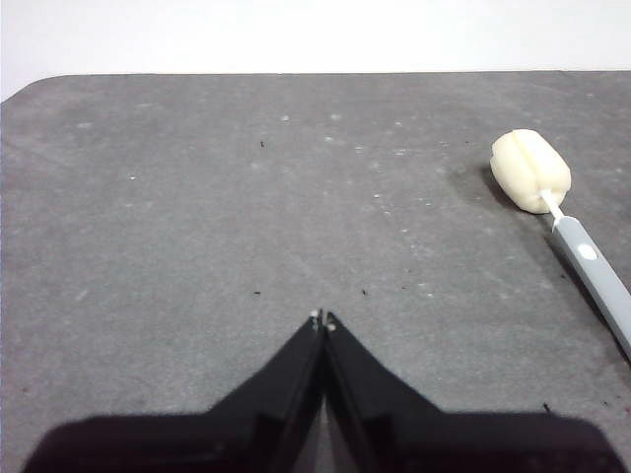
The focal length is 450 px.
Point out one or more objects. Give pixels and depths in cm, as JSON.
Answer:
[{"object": "brush", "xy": [556, 212], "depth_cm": 35.3}]

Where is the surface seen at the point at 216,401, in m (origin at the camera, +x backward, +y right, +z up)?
(-0.234, -0.055, -0.086)

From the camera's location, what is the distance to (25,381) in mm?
241

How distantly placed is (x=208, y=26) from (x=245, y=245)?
458mm

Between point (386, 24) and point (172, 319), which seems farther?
point (386, 24)

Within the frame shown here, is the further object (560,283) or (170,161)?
(170,161)

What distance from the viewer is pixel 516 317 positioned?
0.288 meters

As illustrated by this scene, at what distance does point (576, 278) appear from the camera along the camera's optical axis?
323mm

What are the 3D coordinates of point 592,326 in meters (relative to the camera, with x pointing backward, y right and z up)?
(-0.284, 0.169, -0.057)

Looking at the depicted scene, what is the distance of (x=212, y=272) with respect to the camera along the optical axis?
0.317m

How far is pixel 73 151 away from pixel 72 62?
28.5 cm

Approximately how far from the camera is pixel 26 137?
0.495m

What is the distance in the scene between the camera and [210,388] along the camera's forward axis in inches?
9.44

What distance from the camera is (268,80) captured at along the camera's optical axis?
68.1cm

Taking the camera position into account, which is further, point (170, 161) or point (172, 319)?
point (170, 161)

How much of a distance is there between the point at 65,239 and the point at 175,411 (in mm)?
189

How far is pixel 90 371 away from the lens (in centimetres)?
24.8

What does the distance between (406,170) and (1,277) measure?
1.150ft
